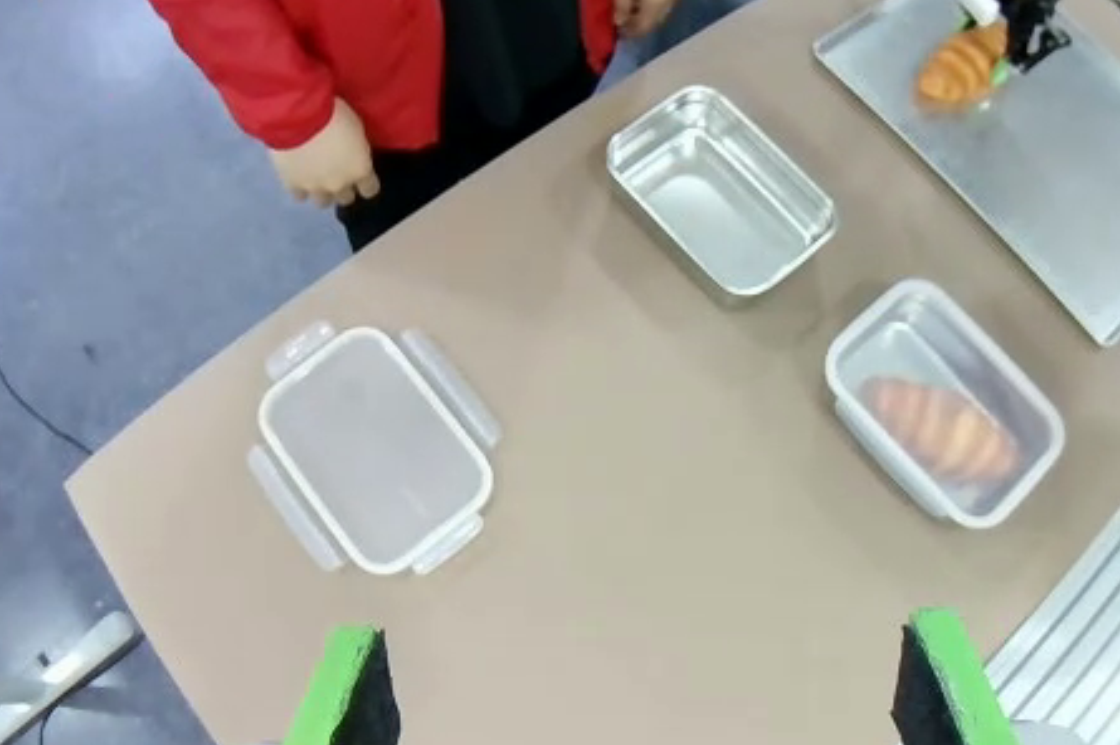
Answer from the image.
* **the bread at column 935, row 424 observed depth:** 704 millimetres.
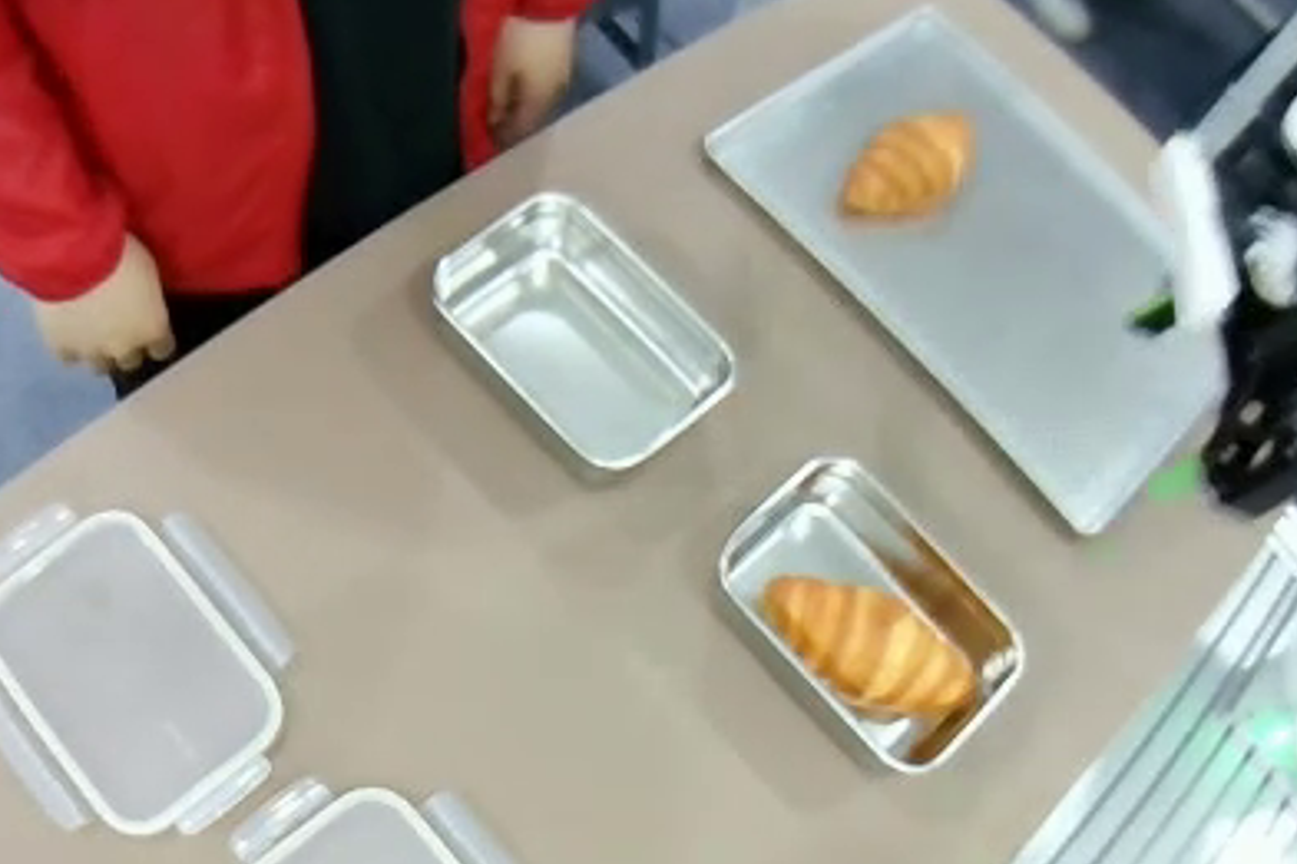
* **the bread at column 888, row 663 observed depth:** 696 millimetres.
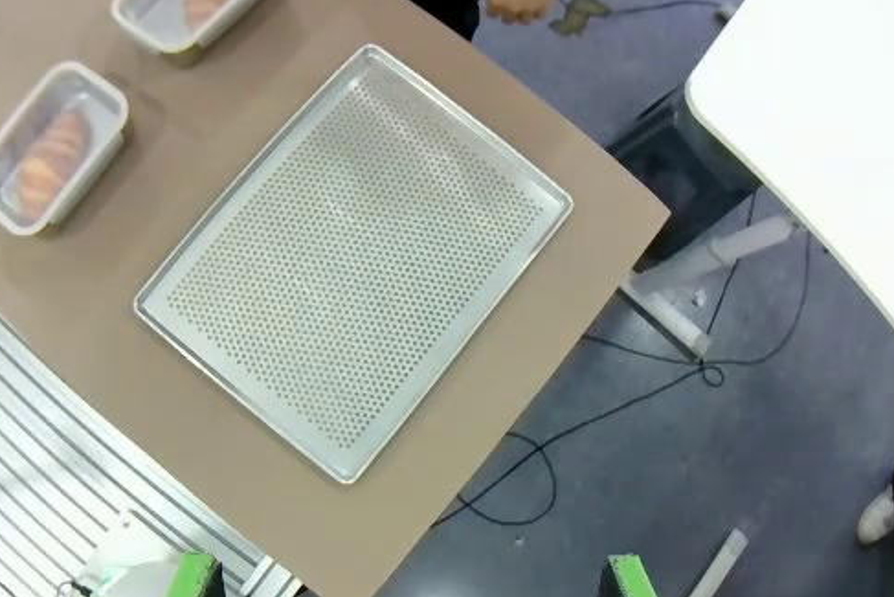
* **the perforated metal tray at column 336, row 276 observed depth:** 702 millimetres.
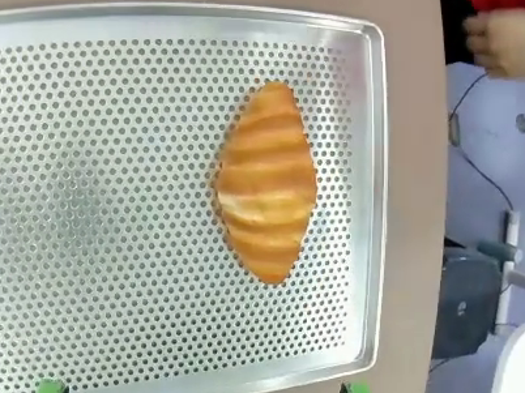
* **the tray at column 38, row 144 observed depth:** 304 millimetres.
